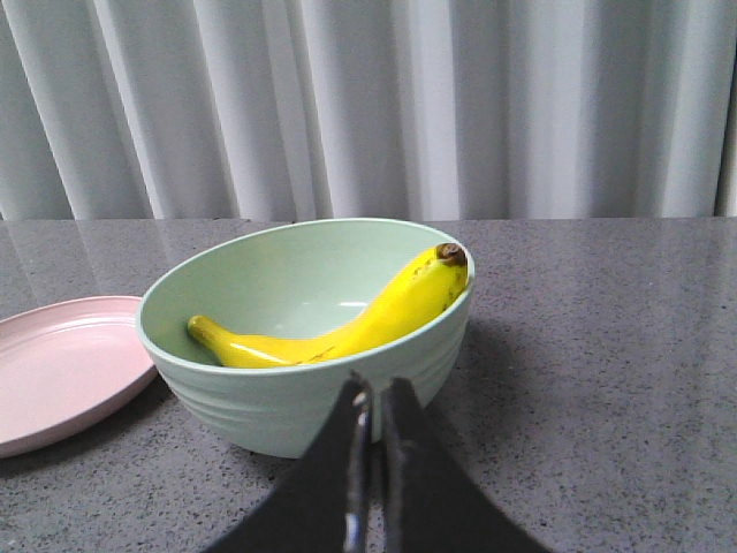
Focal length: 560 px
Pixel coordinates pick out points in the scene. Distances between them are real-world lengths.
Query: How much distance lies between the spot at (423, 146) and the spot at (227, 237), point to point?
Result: roughly 10.7 inches
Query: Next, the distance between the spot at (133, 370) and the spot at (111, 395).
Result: They're about 2.6 inches apart.
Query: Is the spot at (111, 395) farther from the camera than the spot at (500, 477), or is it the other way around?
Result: The more distant is the spot at (111, 395).
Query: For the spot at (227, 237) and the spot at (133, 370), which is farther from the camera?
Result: Farther: the spot at (227, 237)
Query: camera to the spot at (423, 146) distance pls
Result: Around 26.8 inches.
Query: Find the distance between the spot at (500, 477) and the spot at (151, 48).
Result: About 26.3 inches apart.
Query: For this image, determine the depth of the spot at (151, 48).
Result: Around 28.4 inches.
